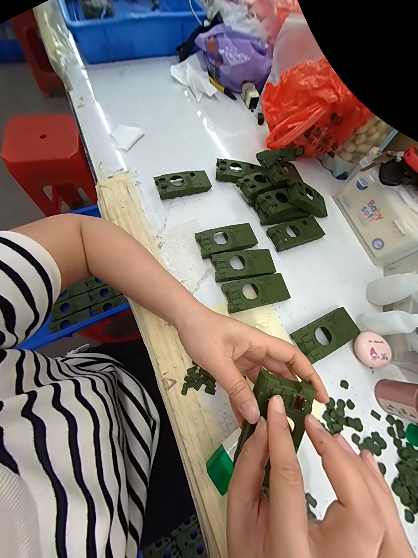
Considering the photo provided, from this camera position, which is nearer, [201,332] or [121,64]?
[201,332]

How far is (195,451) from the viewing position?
22.9 cm

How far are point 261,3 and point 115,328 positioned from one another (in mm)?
957

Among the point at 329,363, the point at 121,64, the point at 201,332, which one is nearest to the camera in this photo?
the point at 201,332

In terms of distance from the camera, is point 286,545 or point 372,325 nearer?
point 286,545

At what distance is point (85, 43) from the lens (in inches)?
17.62

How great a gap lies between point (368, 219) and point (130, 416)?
54.2cm

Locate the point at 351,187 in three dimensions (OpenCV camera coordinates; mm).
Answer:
(273, -174, 355)

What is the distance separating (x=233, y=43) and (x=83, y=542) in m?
0.830

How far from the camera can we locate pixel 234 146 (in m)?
0.660

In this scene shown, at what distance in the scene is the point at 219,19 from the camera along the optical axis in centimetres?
43.3

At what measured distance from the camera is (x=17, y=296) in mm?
164

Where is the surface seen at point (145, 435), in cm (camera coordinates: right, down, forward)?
(-10.4, 25.8, 30.6)

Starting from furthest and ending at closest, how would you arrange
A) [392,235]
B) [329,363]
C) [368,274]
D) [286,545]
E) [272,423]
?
[368,274]
[392,235]
[329,363]
[272,423]
[286,545]

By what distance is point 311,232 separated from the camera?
1.125 feet

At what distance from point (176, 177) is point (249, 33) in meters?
0.386

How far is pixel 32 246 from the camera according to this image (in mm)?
186

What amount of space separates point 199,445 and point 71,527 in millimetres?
129

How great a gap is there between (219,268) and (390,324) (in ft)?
0.846

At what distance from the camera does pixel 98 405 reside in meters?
0.221

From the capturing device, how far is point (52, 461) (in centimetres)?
15.9

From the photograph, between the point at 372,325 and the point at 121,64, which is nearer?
the point at 372,325

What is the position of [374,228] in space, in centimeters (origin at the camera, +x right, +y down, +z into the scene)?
(29.8, -9.1, 33.5)
